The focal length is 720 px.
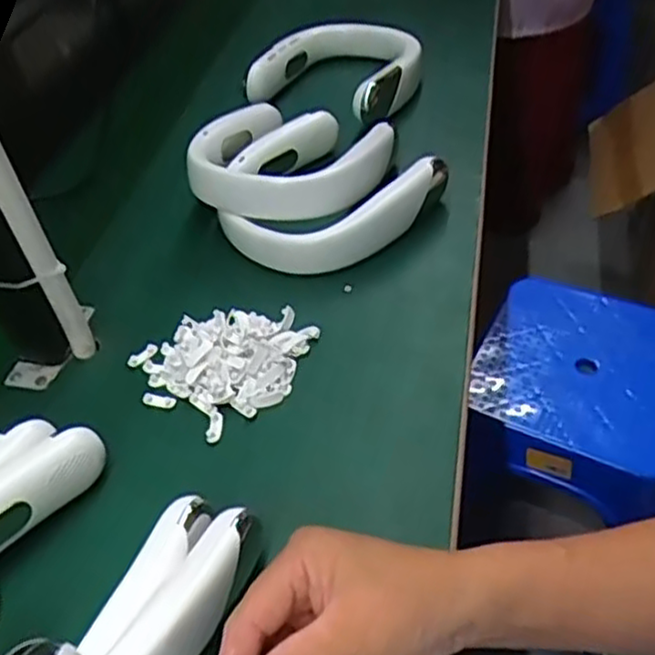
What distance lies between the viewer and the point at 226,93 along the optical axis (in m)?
1.058

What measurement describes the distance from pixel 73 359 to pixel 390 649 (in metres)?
0.429

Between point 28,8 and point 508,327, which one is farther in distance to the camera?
point 28,8

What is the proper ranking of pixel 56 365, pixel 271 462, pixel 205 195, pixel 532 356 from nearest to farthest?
1. pixel 271 462
2. pixel 56 365
3. pixel 205 195
4. pixel 532 356

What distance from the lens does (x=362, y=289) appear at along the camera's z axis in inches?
26.12

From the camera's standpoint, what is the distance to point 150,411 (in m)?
0.586

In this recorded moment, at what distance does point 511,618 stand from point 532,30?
145.4 cm

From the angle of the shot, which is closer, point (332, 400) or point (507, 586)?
point (507, 586)

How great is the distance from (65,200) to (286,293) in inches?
16.67

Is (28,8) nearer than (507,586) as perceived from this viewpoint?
No

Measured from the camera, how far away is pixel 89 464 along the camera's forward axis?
0.525 metres

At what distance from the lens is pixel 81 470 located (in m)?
0.518

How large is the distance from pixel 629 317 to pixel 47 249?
798 millimetres

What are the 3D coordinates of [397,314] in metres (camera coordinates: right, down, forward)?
(0.060, -0.011, 0.617)

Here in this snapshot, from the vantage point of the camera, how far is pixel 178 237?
0.793 metres

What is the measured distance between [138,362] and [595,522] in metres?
0.618

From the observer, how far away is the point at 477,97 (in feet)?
2.795

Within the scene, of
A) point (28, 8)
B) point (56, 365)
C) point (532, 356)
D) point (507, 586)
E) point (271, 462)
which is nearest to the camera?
point (507, 586)

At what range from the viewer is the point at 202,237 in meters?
0.761

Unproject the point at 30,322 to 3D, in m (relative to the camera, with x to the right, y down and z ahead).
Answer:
(-0.250, -0.005, 0.611)

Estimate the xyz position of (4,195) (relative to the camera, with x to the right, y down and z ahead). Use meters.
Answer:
(-0.235, -0.096, 0.527)

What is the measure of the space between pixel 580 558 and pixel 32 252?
0.447 metres

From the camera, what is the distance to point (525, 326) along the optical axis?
106.4 cm
